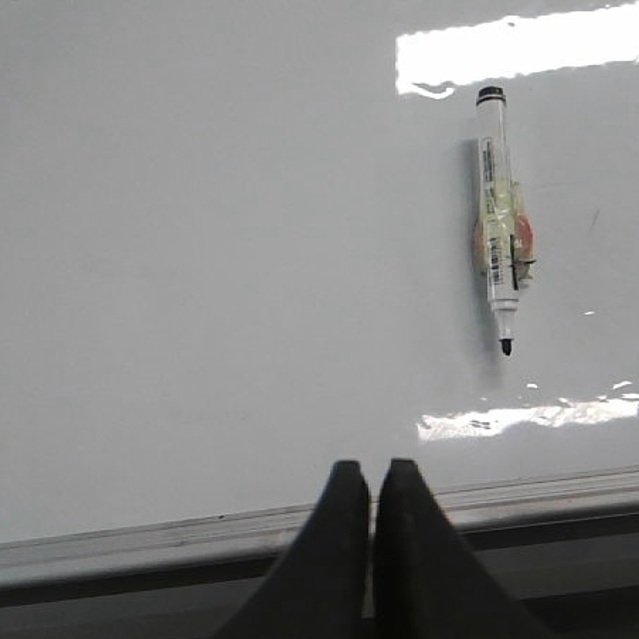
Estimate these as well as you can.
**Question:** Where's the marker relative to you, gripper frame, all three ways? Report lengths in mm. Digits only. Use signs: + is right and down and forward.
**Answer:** [+64, -8, +246]

